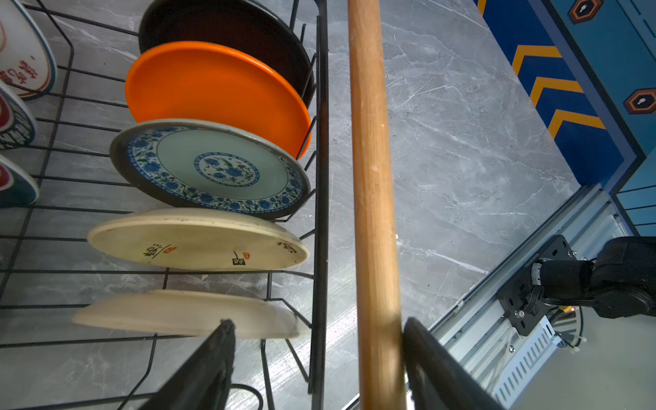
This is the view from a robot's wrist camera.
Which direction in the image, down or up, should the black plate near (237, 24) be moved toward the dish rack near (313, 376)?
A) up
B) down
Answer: B)
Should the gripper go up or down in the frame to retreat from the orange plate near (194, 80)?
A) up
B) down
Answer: B)
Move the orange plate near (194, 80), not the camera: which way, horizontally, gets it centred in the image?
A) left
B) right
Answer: B)
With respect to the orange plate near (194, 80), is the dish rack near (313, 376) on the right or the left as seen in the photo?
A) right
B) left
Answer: A)
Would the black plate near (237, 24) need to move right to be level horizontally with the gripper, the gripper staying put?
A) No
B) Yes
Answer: B)
